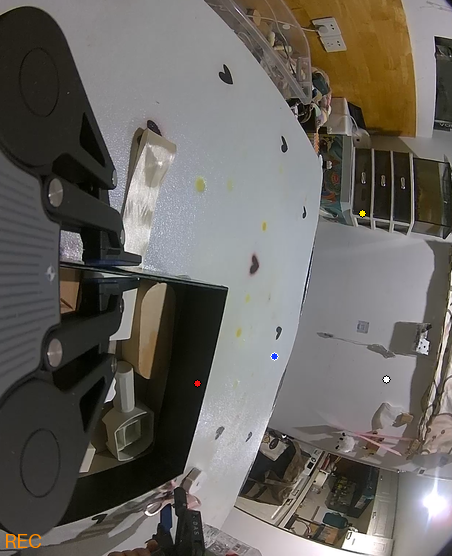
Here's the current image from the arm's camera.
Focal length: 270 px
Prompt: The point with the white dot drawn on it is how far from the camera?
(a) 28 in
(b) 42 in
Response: b

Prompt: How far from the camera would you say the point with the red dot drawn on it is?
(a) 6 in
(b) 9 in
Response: b

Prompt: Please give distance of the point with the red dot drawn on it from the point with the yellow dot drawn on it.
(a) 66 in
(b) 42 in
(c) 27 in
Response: b

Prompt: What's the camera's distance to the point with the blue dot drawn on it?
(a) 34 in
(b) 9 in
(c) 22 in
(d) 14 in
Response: c

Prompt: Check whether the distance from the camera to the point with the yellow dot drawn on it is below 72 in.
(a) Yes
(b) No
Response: a

